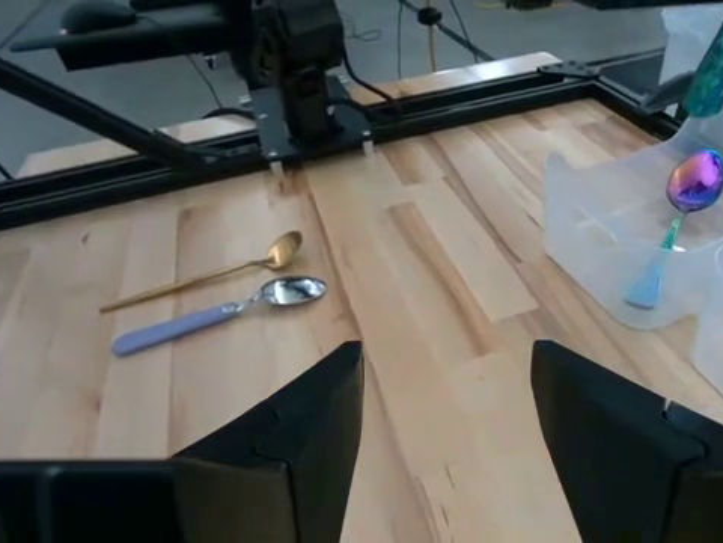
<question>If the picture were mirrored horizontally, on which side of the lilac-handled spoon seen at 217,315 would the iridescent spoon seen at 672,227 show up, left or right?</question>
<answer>Left.</answer>
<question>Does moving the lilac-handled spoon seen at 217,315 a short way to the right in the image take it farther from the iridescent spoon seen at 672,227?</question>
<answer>No.</answer>
